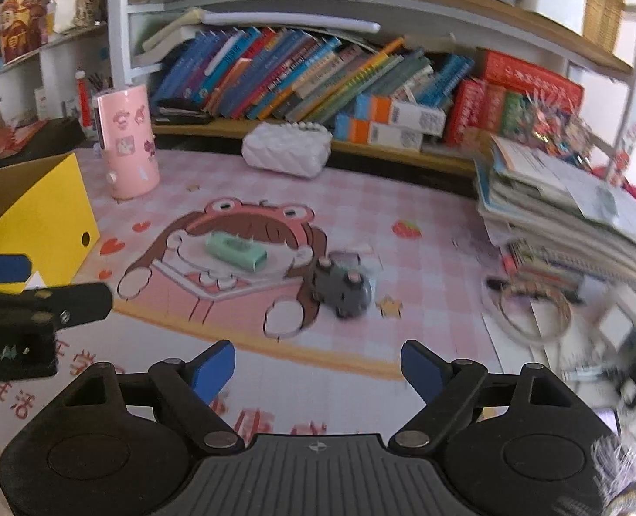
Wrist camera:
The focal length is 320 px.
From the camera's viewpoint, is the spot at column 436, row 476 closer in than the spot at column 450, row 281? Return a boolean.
true

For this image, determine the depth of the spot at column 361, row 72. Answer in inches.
19.2 in

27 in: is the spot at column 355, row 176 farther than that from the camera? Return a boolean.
false

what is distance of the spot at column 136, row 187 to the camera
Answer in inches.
16.2 in

